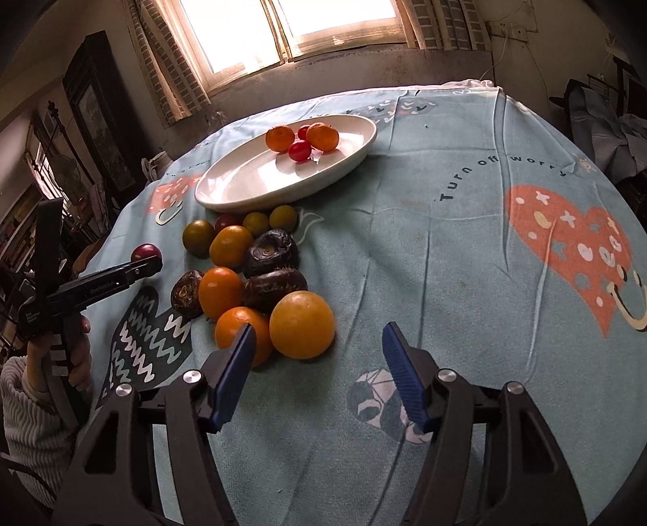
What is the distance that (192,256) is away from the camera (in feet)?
0.83

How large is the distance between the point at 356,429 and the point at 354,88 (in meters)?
1.19

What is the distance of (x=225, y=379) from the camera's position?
77 millimetres

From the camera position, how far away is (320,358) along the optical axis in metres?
0.14

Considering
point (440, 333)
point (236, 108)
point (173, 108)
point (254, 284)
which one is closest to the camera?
point (440, 333)

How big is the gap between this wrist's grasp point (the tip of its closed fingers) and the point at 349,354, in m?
0.02

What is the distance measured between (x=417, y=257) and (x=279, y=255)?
10.0 cm

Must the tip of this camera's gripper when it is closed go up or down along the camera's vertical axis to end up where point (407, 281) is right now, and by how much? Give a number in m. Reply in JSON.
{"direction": "up", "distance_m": 0.025}

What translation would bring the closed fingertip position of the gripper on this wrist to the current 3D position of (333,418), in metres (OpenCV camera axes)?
(0.005, 0.043, -0.019)

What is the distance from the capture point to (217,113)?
103.9 cm

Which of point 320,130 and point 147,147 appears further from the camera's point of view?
point 147,147

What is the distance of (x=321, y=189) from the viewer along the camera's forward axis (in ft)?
0.78

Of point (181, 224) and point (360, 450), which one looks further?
point (181, 224)

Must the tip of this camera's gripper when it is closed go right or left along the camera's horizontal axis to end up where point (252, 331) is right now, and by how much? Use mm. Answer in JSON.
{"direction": "left", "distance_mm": 34}

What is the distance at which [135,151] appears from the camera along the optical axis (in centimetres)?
117.5

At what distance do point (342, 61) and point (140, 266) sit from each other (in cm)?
110.4

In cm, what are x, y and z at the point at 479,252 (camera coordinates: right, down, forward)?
(10.7, -0.8, 14.3)

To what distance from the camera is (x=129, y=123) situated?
1066 millimetres

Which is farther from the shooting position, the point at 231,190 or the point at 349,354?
the point at 231,190

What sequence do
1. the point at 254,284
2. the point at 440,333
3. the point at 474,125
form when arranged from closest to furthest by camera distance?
the point at 440,333, the point at 254,284, the point at 474,125

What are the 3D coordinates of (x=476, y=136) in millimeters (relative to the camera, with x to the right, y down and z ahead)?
(194, -159, 235)

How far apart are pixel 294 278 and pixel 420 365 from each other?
92 millimetres

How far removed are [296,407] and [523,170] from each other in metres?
0.28

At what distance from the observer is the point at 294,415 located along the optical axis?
117mm

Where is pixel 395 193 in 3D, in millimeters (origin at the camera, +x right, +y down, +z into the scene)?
(69, -65, 215)

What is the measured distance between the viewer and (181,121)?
115.3 cm

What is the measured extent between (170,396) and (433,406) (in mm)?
84
